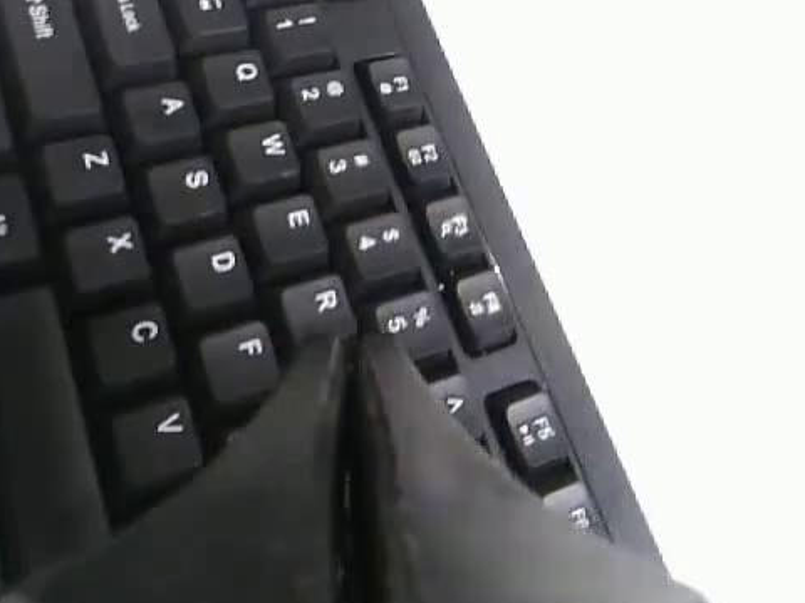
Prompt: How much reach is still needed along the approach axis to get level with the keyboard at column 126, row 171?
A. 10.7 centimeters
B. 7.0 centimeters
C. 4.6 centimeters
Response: B.

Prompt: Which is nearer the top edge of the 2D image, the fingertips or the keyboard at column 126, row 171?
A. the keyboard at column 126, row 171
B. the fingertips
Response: A.

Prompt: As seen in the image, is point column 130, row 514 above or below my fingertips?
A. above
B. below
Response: B.

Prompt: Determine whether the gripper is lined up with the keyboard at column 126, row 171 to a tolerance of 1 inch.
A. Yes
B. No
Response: B.

